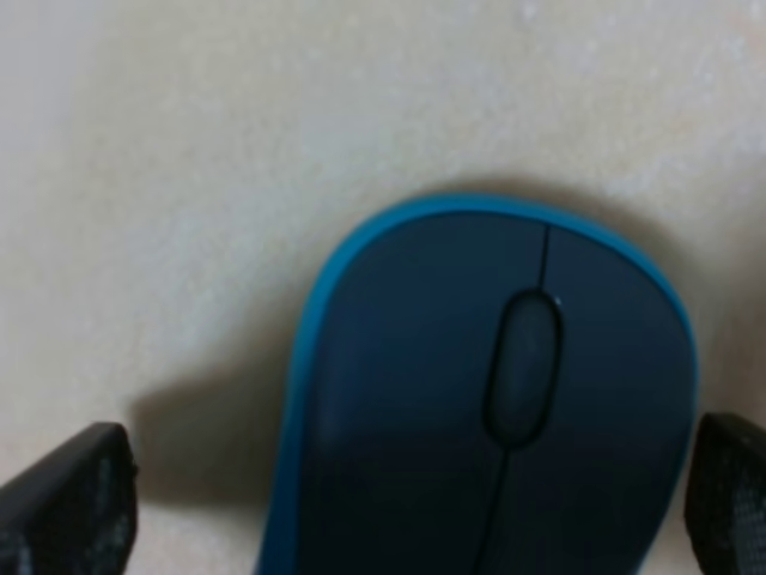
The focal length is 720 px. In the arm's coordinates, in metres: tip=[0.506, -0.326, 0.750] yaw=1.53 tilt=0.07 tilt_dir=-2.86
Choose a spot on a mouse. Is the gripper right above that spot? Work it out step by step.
Mouse: pixel (490, 394)
Going straight down, the gripper lands at: (409, 476)
Error right in the picture ≈ 0.010 m
Error up in the picture ≈ 0.024 m
Picture right, in the arm's axes = (cos(yaw), sin(yaw)) = (cos(1.53), sin(1.53)) = (0.041, 0.999)
Picture up, in the arm's axes = (-sin(yaw), cos(yaw)) = (-0.999, 0.041)
Move = error right × picture right + error up × picture up = 0.010 × (0.041, 0.999) + 0.024 × (-0.999, 0.041) = (-0.024, 0.011) m
New position = tip + move = (0.506, -0.326) + (-0.024, 0.011) = (0.482, -0.315) m
Distance to move = √((-0.024)² + 0.011²) = 0.026 m
Lined up (within 0.02 m)? 0.026 ≥ 0.02, so no
